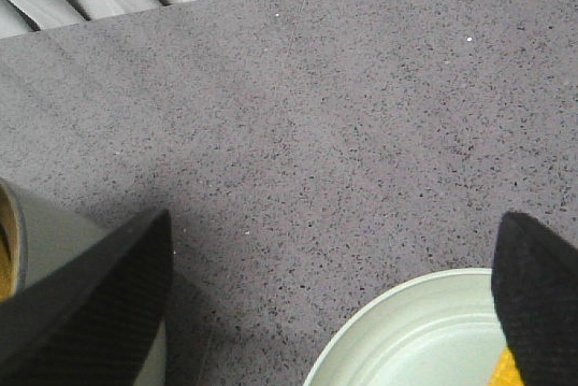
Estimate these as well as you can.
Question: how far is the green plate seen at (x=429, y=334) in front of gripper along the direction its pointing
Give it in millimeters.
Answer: 130 millimeters

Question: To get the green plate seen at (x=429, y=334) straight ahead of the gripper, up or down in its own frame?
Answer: down

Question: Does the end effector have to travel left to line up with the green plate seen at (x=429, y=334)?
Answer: no

